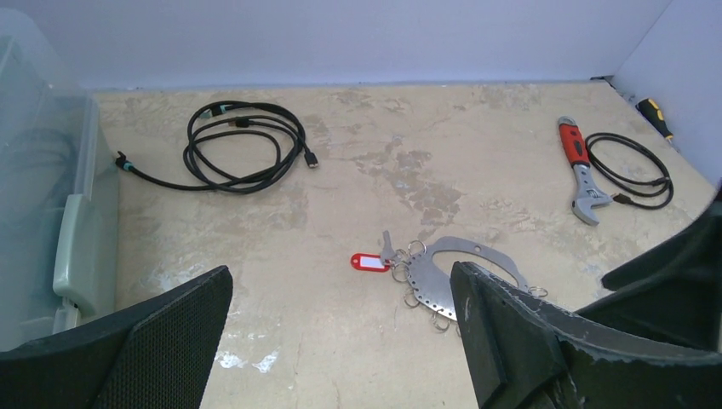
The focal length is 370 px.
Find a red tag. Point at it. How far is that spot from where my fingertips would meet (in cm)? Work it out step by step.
Where the fingertips would meet: pixel (346, 268), depth ≈ 14.8 cm
Red tag: pixel (364, 262), depth ≈ 44.9 cm
Ahead = object depth - fingertip depth = 44.9 - 14.8 = 30.1 cm
Right of the fingertips ≈ 0.6 cm
Down from the fingertips ≈ 4.2 cm
Distance = √(ahead² + right² + down²) = √(30.1² + 0.6² + 4.2²) = 30.4 cm
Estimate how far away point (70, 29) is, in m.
0.523
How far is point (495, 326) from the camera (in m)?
0.102
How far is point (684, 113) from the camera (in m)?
0.729
